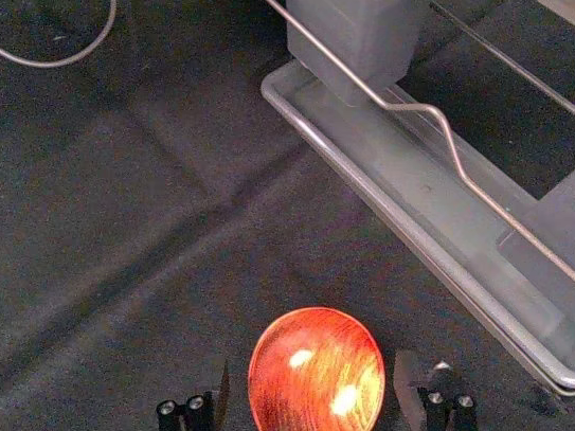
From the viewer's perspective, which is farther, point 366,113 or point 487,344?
point 366,113

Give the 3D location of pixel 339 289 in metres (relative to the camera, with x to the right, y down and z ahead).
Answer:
(0.028, 0.041, 0.229)

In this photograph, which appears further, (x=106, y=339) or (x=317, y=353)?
(x=106, y=339)

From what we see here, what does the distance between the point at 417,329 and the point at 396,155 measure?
102 millimetres

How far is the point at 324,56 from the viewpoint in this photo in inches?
9.14

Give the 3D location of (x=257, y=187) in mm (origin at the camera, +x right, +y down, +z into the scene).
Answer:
(-18, -17, 258)

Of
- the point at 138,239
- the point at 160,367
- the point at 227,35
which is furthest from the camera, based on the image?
the point at 227,35

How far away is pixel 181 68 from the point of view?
29.8 cm

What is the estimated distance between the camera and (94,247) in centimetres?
24.2

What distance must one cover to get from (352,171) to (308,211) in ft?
0.12

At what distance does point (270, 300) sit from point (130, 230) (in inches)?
3.68

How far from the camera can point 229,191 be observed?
0.26 metres

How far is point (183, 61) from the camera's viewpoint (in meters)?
0.30

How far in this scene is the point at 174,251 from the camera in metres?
0.24

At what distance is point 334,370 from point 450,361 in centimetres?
6.9

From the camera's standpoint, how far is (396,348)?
0.707ft

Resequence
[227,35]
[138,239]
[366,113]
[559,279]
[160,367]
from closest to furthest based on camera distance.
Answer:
1. [559,279]
2. [160,367]
3. [138,239]
4. [366,113]
5. [227,35]

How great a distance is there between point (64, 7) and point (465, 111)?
1.028 feet

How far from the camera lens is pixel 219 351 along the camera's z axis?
216 millimetres

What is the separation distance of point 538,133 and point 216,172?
0.691ft

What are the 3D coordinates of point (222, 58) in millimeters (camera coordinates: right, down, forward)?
(-47, -114, 301)

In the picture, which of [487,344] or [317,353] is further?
[487,344]

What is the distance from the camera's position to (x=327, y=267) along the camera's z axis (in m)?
0.23
